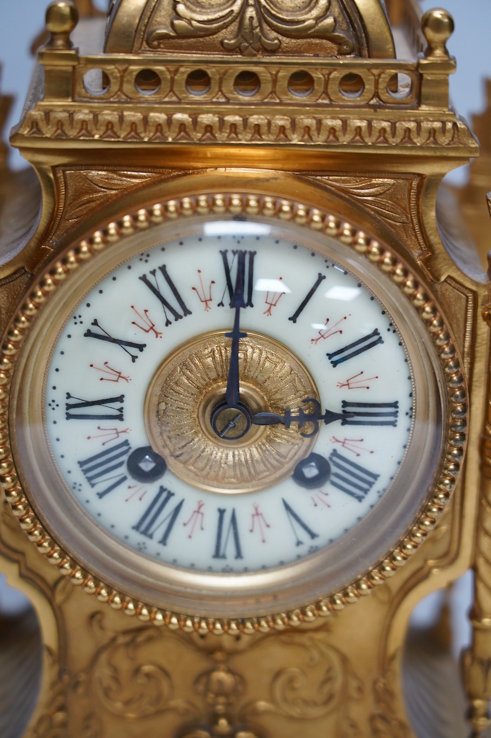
Does the white enamel dial located at (199, 308) measure less than 18 cm from side to side? (yes/no)
Answer: yes
Teleop here, how wide is the black hour hand located at (301, 417) so I can set the jaws, in cm?
Answer: ~0.9 cm
What would you say the width of the clock dial located at (230, 416) is, in cm?
Answer: ~10.2 cm
What is the depth value of the black minute hand located at (236, 334), in cm?
Answer: ~31.6 cm
the black minute hand located at (236, 334), width
Answer in cm.
Answer: ~0.5 cm
Please tell me the depth of the black hour hand located at (301, 417) as seen from the camera. Answer in cm.
Answer: ~32.1 cm
